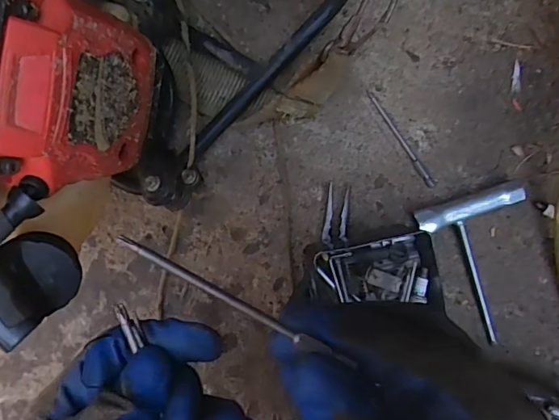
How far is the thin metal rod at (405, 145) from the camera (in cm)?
41.9
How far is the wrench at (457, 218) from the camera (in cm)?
41.5
